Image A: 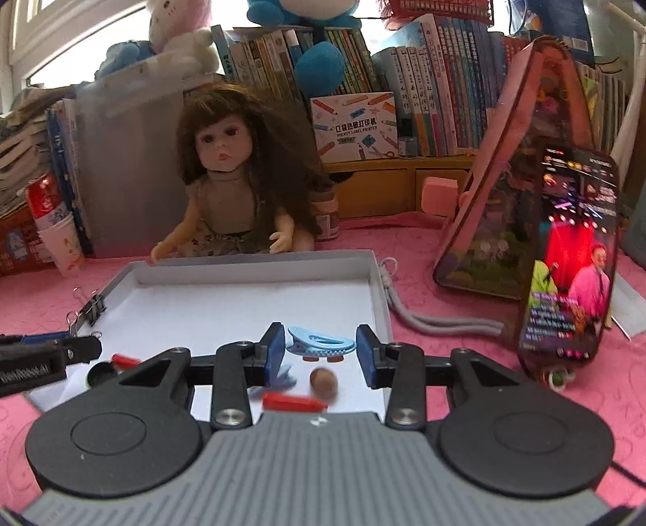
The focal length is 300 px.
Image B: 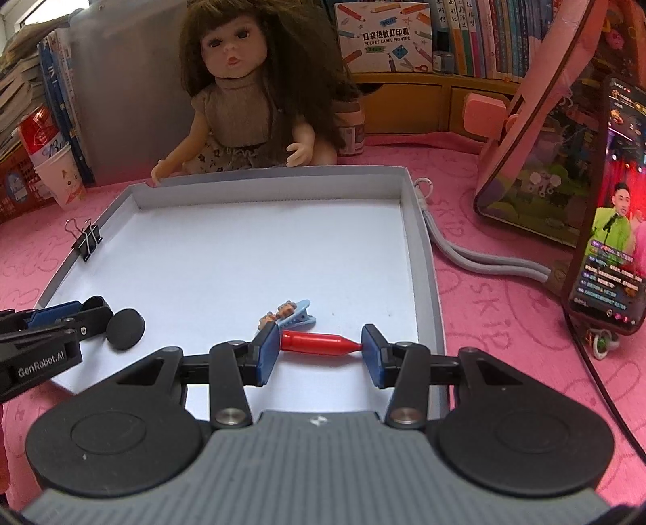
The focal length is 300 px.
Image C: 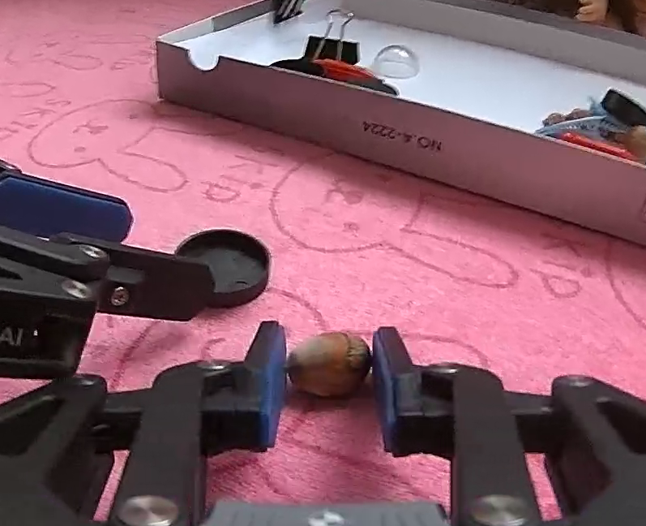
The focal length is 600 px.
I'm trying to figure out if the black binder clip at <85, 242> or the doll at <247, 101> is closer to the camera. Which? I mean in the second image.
black binder clip
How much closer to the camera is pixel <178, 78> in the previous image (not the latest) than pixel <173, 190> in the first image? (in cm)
9.6
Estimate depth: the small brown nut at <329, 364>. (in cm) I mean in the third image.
15.6
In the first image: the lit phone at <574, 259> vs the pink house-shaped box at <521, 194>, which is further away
pink house-shaped box
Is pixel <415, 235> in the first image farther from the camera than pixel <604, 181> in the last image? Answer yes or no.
Yes
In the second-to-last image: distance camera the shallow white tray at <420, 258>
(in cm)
18.9
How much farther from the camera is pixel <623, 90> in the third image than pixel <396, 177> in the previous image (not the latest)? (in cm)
12.0
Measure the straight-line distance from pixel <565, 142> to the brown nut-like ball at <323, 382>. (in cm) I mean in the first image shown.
26.4
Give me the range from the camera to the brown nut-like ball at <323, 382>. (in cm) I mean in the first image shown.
19.5
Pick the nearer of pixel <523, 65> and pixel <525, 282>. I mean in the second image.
pixel <525, 282>
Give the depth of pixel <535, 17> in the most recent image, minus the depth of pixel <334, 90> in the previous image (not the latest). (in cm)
12.4
